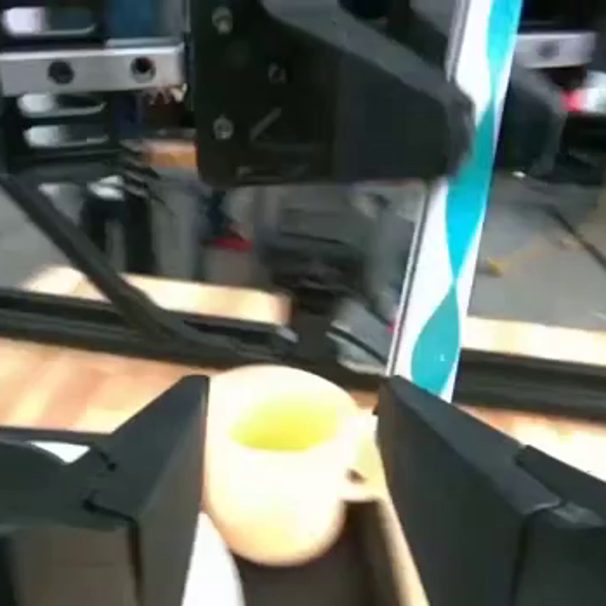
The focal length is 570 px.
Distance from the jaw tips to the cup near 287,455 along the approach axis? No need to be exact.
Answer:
0.15 m forward.
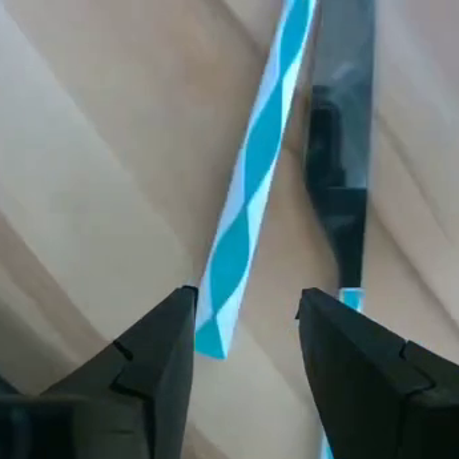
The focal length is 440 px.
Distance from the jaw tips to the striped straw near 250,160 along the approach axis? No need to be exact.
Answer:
0.03 m forward.
